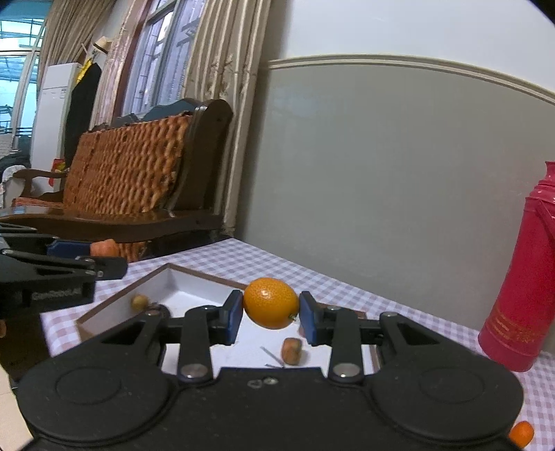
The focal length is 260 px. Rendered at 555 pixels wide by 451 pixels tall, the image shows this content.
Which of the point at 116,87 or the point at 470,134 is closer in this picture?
the point at 470,134

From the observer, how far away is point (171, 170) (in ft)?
2.158

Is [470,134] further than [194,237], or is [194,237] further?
[194,237]

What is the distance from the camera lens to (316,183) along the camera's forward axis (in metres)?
0.638

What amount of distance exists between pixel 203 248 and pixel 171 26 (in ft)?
4.972

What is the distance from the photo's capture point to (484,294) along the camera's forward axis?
41.0cm

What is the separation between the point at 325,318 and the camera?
10.2cm

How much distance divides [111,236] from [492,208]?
0.799m

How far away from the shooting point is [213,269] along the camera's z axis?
530 mm

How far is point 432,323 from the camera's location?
42.2cm

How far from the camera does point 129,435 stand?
0.103 ft

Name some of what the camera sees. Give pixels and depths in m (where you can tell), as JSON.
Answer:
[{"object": "red thermos", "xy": [520, 288]}, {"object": "table", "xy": [344, 295], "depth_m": 0.507}, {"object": "small orange citrus", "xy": [271, 303], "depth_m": 0.136}]

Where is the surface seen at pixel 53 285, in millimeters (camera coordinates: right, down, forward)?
(-108, 25, 92)

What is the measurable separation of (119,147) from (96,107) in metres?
1.086

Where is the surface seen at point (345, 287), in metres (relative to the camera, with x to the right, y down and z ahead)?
(0.163, 0.116, 0.550)

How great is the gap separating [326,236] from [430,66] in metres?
0.506

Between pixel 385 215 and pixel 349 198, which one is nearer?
pixel 385 215

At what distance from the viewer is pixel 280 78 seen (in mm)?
660
